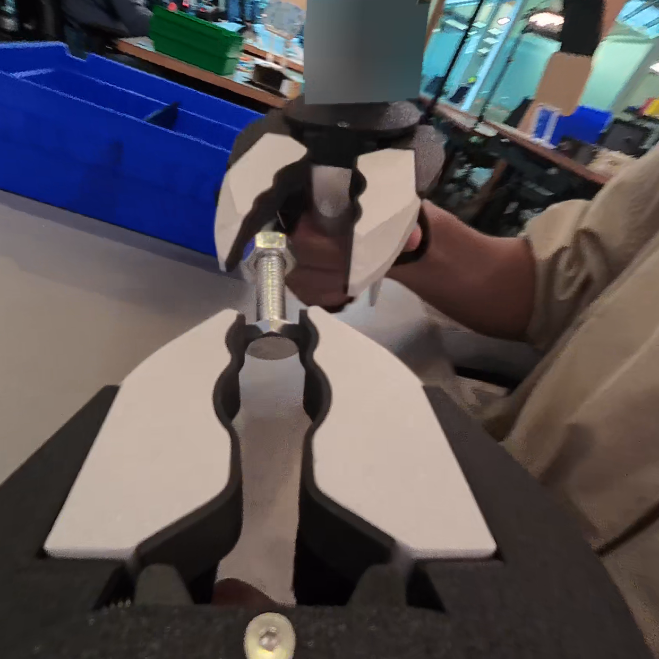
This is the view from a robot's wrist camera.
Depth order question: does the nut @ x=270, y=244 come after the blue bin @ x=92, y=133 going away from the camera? No.
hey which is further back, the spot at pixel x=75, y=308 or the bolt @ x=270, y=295 the spot at pixel x=75, y=308
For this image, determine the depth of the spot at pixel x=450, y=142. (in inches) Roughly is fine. 138 inches from the camera.
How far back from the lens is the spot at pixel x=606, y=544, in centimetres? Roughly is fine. 28 centimetres from the camera.
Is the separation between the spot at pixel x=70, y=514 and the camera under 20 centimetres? Yes.
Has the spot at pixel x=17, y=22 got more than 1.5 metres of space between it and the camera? Yes.
